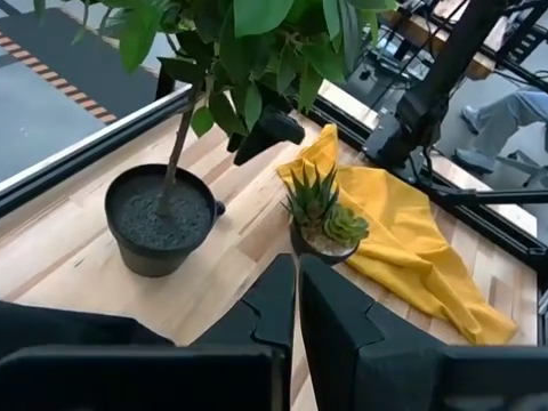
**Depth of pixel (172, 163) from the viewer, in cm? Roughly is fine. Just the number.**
37

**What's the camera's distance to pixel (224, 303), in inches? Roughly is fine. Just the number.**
18

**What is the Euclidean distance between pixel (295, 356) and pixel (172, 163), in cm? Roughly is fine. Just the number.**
28

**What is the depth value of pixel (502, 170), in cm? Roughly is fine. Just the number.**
256

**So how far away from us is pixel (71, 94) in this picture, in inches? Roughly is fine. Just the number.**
69

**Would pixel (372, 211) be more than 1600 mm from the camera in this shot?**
no

